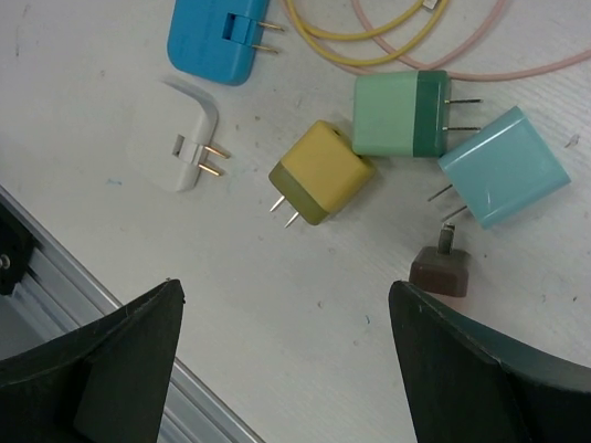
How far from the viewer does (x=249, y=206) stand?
28.3cm

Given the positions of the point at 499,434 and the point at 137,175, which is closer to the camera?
the point at 499,434

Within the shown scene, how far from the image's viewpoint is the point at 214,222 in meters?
0.296

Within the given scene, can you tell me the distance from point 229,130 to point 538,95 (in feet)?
0.573

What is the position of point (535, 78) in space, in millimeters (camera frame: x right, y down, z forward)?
(114, -68, 210)

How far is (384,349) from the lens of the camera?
0.845 ft

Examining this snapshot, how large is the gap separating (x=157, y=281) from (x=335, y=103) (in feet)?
0.605

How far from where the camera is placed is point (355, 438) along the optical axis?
0.274 m

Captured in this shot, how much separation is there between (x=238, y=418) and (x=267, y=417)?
0.026 m

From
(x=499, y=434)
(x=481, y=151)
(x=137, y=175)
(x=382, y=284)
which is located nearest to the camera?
(x=499, y=434)

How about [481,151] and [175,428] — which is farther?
[175,428]

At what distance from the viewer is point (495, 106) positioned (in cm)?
21.8

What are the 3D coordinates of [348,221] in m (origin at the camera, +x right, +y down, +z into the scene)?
(0.031, 0.000, 0.257)

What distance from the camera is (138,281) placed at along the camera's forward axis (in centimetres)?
33.3

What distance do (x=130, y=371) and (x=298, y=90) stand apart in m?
0.199

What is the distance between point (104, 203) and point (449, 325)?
30.3cm

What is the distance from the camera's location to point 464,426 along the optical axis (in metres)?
0.085

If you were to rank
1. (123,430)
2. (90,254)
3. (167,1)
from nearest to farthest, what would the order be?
(123,430) < (167,1) < (90,254)

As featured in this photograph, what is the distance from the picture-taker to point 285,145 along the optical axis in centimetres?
26.7

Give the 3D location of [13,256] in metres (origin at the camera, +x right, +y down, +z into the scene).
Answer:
(-0.249, 0.031, 0.376)

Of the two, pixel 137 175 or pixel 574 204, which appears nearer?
pixel 574 204

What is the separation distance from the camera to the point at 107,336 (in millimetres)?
93

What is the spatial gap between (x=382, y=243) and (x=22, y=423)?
0.210 meters
